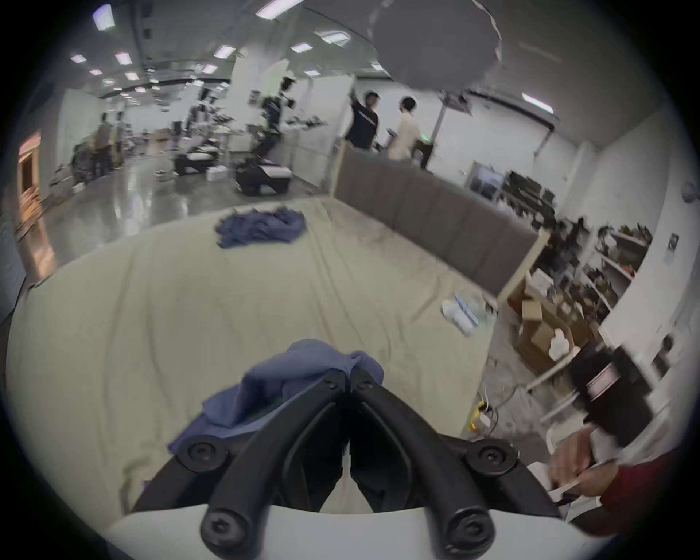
Q: Checking: how far is the spot at x=172, y=245 from the spot at x=284, y=171 in cm? No need to be exact. Say it as you would aloud.
A: two hundred eighteen centimetres
Q: Which is more close to camera, the spot at x=423, y=273 or the spot at x=172, y=245?
A: the spot at x=172, y=245
Q: Please tell me the depth of the spot at x=320, y=168 as seen from the camera. I need it in cm. No need to be exact. Say it as you would aloud.
A: two hundred sixty-eight centimetres
Q: Tell me the distance between the camera and the spot at x=401, y=300. I need it in cm. No need to be exact. Say it as you would aloud.
A: sixty-two centimetres
Q: how about the spot at x=468, y=290, is it farther than 39 centimetres from the camera
True or false?
A: true
